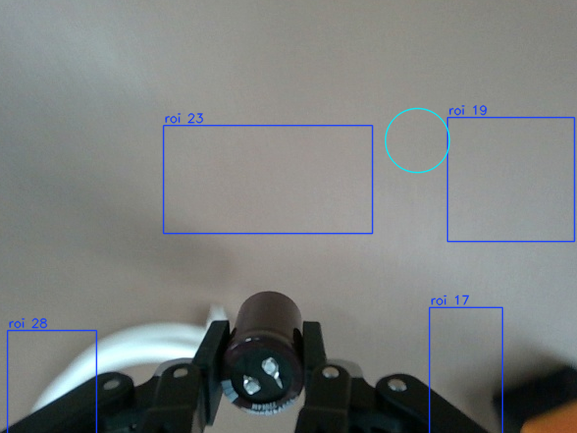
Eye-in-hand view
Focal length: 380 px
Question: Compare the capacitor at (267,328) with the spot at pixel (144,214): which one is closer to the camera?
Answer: capacitor at (267,328)

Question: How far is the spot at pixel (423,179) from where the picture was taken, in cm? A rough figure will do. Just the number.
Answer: 24

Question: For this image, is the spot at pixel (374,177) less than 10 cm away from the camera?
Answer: no

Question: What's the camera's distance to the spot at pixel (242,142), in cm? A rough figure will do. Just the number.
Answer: 23

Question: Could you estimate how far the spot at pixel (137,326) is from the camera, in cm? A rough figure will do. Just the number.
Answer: 24

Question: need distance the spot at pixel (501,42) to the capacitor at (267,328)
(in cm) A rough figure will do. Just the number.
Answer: 23

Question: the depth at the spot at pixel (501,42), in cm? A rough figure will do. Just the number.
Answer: 24

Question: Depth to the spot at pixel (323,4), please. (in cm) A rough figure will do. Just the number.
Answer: 23

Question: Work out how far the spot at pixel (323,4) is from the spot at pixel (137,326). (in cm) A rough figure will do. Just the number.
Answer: 23

